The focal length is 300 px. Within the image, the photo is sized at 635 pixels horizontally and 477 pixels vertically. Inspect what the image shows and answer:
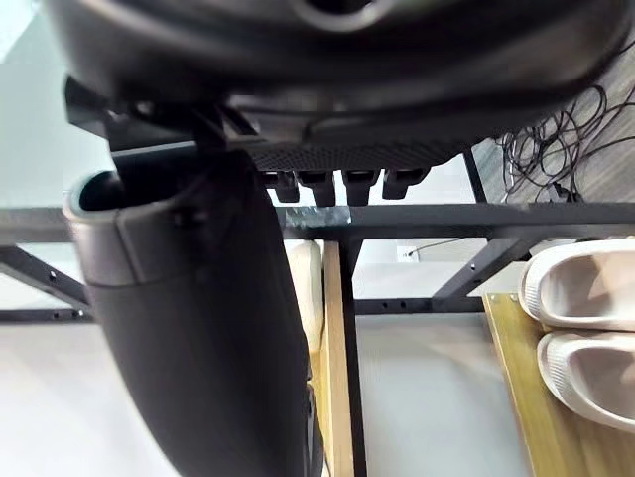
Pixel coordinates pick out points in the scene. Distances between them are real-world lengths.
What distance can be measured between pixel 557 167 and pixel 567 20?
1.176m

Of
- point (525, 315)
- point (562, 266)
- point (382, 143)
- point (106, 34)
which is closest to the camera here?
point (106, 34)

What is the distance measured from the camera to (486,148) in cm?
134.5

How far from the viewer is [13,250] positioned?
29.6cm

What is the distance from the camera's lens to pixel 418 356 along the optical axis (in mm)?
460

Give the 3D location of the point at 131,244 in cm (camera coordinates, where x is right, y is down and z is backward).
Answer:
(-2.9, 0.0, -4.5)

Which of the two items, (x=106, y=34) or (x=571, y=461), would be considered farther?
(x=571, y=461)

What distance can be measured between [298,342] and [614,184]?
41.30 inches

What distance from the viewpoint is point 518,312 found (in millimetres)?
445

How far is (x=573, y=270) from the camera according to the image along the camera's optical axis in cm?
33.4

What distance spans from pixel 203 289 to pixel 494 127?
62 millimetres

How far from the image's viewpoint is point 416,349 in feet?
1.528

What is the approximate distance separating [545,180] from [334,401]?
113.0 centimetres

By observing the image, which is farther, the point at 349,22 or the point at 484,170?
the point at 484,170

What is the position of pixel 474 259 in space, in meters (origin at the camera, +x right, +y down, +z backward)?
(0.178, 0.021, -0.353)

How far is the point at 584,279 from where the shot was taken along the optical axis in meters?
0.331

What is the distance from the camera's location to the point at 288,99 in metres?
0.050

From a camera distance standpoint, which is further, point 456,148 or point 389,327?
point 389,327

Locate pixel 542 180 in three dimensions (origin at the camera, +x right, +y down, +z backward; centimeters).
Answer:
(73.9, -21.0, -101.2)

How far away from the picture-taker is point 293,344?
68mm

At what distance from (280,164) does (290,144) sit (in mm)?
14

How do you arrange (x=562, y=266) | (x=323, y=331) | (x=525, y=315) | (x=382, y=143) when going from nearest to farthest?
(x=382, y=143)
(x=323, y=331)
(x=562, y=266)
(x=525, y=315)

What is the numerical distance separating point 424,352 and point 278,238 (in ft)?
1.508
